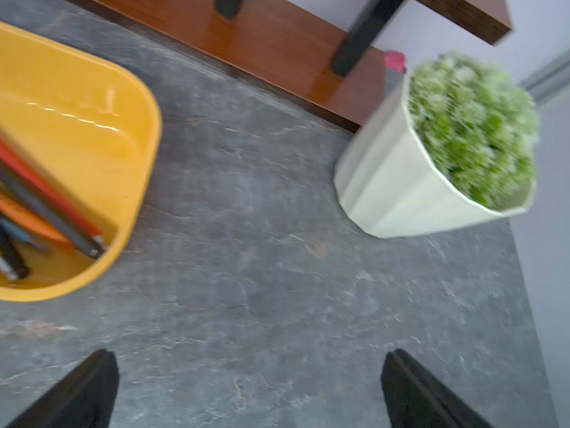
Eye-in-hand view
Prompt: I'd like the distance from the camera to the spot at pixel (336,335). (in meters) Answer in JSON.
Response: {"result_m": 0.281}

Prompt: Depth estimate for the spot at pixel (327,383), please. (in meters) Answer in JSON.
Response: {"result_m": 0.262}

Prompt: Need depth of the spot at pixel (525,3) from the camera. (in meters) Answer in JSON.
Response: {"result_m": 0.439}

